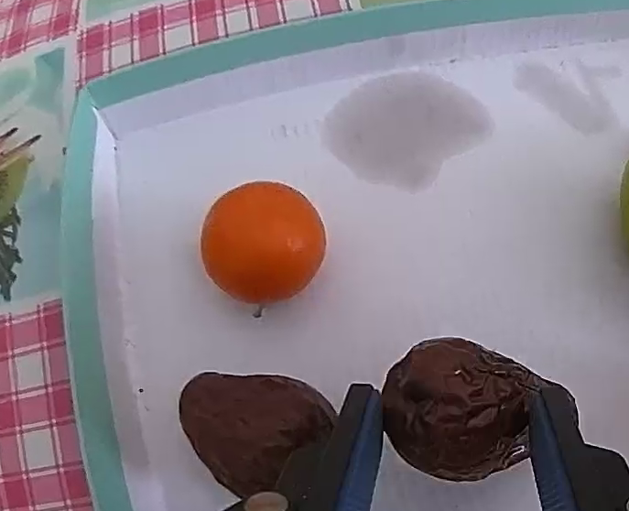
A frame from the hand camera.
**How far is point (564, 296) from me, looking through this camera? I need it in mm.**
approximately 165 mm

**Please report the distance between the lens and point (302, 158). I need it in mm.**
approximately 193 mm

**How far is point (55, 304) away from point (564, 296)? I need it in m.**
approximately 0.171 m

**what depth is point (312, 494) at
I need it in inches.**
approximately 3.2 in

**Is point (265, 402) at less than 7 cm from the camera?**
no

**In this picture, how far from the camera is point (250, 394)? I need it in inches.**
approximately 5.4 in

